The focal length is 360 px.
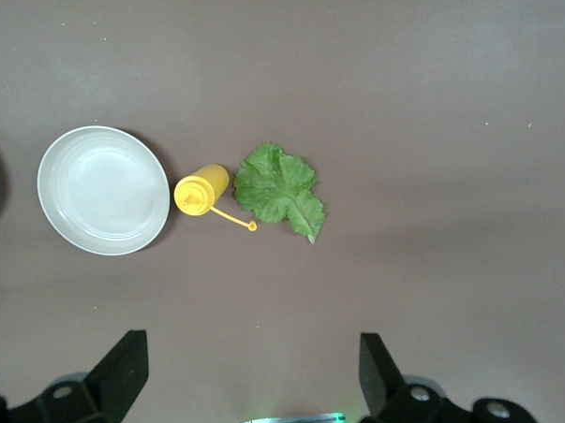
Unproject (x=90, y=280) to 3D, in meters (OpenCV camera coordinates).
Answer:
(-0.320, 0.115, 0.599)

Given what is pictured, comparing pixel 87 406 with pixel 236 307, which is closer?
pixel 87 406

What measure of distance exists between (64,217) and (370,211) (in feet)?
1.558

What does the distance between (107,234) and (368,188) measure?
1.362 ft

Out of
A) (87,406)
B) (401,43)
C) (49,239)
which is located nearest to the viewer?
(87,406)

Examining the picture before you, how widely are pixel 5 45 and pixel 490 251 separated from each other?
2.606 ft

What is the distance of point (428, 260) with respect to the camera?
59.2 centimetres

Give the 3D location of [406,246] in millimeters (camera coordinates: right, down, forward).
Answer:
(199, 57, 586)

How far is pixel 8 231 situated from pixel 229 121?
400mm

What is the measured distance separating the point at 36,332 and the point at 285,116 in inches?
22.23

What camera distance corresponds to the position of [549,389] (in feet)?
2.162

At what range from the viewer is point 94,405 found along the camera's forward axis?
0.106 metres

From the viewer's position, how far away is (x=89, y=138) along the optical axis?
1.721 feet

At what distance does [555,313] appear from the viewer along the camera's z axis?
61.8 cm

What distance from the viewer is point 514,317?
2.035ft

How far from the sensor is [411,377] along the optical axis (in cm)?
65.1

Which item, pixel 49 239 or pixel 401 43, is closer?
pixel 401 43

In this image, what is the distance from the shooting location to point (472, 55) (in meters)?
0.511

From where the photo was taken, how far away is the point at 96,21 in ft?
1.631

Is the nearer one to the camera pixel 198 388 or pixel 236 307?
pixel 236 307

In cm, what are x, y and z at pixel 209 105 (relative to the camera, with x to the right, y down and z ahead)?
(-10.7, -15.5, 52.7)

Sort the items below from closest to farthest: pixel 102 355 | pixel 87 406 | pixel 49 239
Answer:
pixel 87 406 < pixel 49 239 < pixel 102 355

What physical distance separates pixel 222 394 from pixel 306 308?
0.232 meters
